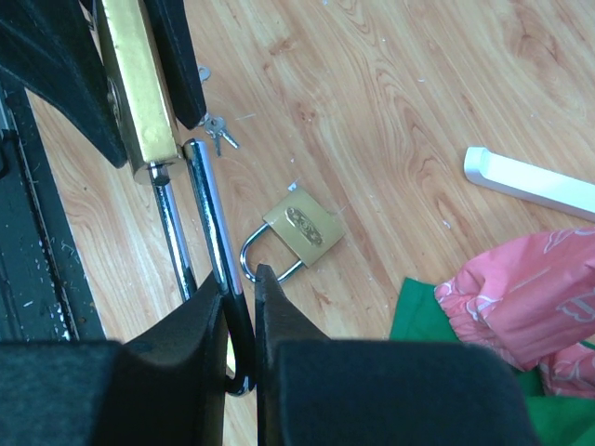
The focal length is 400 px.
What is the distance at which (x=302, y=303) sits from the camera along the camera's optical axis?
0.387 m

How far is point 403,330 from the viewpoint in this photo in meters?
0.387

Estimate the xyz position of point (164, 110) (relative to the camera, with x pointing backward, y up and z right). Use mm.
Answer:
(-102, 30, -35)

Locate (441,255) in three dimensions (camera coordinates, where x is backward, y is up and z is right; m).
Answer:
(-0.410, -0.033, 0.141)

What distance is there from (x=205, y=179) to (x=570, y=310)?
0.264 m

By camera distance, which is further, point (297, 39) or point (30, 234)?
point (297, 39)

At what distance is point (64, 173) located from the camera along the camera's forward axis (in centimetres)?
39.5

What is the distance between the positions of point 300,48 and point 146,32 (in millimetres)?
379

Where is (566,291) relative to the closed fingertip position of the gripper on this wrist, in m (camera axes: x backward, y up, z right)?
(-0.101, -0.022, 0.177)

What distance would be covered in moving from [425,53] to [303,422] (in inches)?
19.78

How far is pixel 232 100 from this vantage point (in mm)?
430

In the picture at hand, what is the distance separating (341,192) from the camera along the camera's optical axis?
16.40 inches

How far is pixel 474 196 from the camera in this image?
0.428 m

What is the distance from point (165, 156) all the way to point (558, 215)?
446mm

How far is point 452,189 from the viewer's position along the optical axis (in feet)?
1.405

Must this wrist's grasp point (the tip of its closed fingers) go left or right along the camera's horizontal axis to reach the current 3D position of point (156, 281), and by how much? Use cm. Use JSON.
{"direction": "left", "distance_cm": 11.8}

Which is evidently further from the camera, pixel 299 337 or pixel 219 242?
pixel 219 242

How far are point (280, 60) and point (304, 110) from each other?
0.218ft

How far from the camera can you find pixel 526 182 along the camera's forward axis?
414mm

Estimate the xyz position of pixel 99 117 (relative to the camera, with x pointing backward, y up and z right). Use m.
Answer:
(-0.117, 0.032, -0.061)

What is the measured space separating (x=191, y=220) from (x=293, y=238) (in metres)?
0.105

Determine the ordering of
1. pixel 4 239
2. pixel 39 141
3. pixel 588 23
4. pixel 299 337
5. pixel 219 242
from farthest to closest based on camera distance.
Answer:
pixel 588 23
pixel 39 141
pixel 4 239
pixel 219 242
pixel 299 337

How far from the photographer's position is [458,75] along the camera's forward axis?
1.513 feet

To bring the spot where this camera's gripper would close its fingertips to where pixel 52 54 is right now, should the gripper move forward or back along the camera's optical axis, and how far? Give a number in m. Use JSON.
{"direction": "back", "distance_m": 0.038}

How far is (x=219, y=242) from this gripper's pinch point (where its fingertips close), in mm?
37

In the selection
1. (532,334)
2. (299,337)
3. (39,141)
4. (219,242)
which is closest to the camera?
(299,337)

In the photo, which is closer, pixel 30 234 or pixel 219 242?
pixel 219 242
